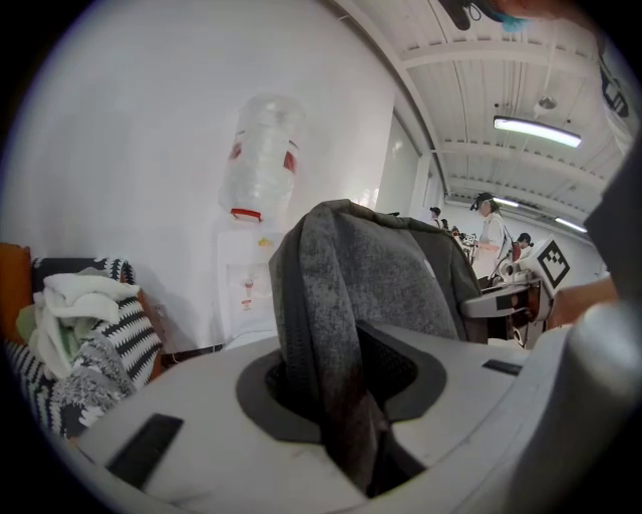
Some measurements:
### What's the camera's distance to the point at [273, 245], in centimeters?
Its depth is about 46.5 cm.

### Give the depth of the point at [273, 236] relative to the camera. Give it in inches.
Around 18.0 in.

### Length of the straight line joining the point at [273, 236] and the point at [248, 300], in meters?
The distance is about 0.232 m.

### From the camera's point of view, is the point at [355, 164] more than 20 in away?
Yes.

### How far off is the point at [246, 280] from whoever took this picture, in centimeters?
Depth: 43.5 cm.

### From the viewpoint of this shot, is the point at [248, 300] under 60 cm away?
Yes.

